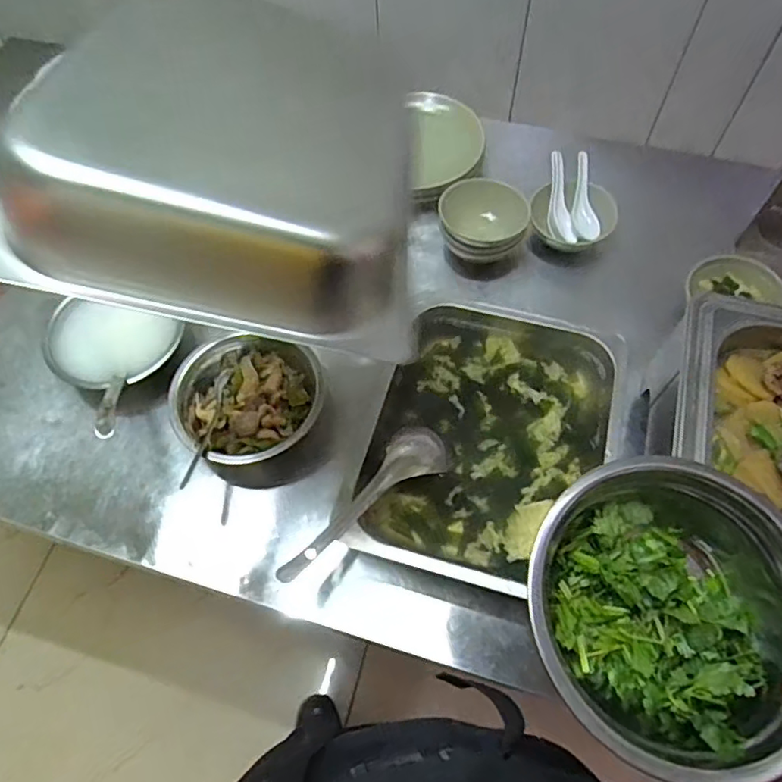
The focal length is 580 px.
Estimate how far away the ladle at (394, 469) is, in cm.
59.5
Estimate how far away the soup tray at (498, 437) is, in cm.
64.6
